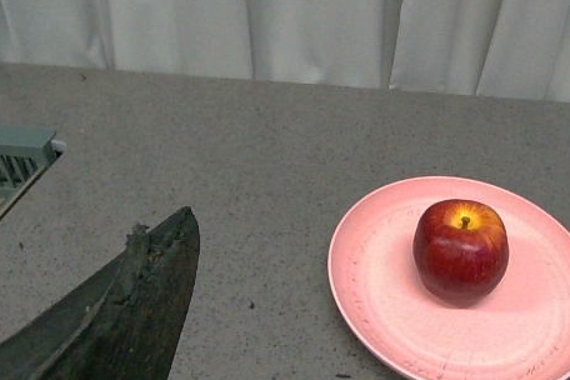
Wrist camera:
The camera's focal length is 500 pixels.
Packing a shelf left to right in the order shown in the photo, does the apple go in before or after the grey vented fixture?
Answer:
After
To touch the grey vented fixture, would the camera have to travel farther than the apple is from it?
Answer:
Yes
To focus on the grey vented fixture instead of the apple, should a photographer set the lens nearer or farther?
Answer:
Farther
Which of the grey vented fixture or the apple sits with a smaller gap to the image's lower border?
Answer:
The apple
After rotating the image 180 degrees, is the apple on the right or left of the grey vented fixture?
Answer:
Left
